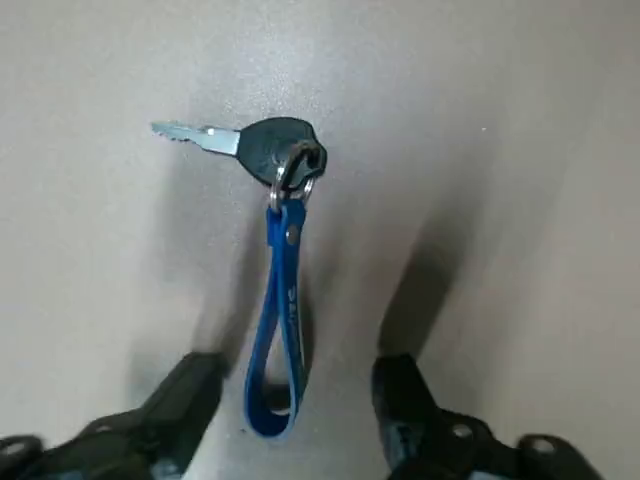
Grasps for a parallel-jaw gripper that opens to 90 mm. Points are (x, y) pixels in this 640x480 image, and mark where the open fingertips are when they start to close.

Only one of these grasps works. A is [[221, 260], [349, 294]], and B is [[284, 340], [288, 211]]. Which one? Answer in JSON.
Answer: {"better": "A", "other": "too_narrow"}

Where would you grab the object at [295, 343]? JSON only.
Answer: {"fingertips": [[232, 289], [333, 269]]}

